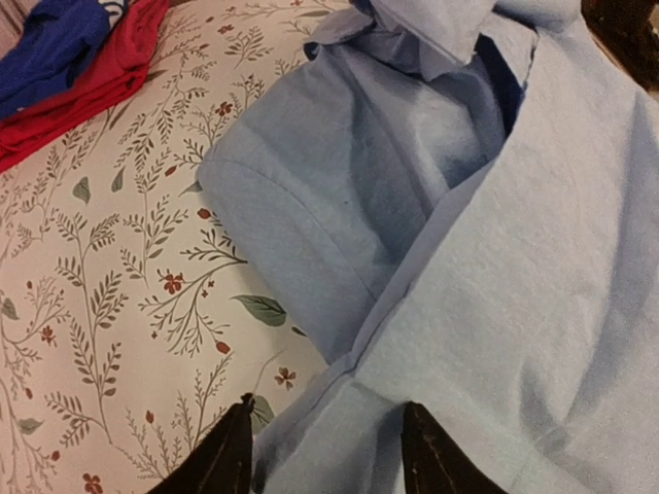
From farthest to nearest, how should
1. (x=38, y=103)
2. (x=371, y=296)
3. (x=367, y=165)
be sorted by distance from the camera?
(x=38, y=103)
(x=367, y=165)
(x=371, y=296)

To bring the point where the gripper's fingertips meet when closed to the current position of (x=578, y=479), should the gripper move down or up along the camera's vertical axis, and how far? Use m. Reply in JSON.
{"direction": "down", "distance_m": 0.052}

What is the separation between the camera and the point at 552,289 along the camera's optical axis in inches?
4.45

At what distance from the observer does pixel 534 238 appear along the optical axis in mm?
114

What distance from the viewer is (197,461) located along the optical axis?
62mm

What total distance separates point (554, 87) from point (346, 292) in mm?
158

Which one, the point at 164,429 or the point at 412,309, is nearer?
the point at 412,309

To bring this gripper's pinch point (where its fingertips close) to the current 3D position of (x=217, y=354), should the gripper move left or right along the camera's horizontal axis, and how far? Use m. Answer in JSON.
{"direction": "left", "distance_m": 0.058}

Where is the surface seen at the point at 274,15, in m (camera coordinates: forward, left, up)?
(0.301, 0.052, 0.228)

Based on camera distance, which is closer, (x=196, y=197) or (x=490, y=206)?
(x=490, y=206)

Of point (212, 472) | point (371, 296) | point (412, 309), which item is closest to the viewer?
point (212, 472)

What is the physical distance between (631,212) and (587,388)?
9.8 cm

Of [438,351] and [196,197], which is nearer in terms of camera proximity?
[438,351]

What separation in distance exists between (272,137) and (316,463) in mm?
159

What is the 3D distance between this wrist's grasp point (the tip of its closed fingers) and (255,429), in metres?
0.082

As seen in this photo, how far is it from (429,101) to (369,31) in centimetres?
6.1

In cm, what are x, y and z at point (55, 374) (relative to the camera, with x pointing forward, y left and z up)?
(17.5, 18.2, -8.8)

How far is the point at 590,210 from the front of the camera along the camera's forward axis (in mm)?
135

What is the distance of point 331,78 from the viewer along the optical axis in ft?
0.618

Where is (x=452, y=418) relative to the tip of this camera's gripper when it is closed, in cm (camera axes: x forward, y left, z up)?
(0.5, -4.0, -0.5)

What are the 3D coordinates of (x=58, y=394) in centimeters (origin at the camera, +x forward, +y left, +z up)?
(16.9, 17.6, -10.0)

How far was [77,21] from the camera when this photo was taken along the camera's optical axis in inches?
8.69

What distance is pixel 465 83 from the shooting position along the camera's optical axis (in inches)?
6.40

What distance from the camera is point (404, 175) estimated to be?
170mm

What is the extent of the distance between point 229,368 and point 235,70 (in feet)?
0.771

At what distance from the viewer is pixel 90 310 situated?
191 mm
